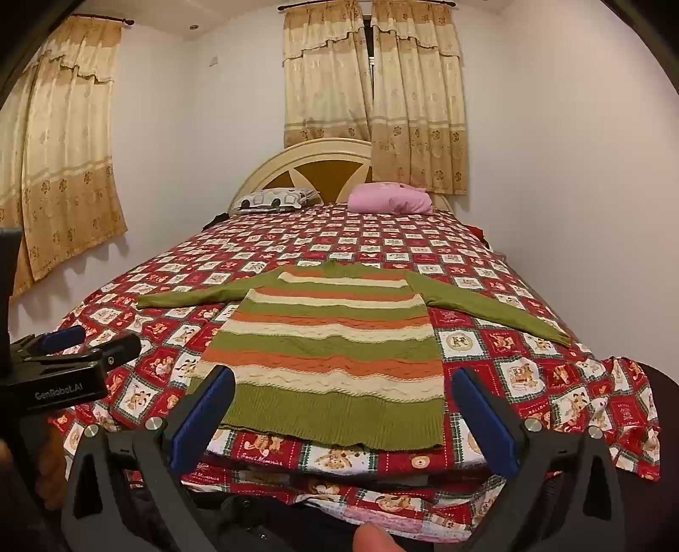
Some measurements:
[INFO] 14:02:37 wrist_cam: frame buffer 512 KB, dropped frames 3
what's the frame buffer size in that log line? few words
512 KB
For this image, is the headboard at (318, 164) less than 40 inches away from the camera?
no
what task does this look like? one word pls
Folding
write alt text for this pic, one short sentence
A striped green, orange and cream sweater lies spread out on a bed with a red patterned cover.
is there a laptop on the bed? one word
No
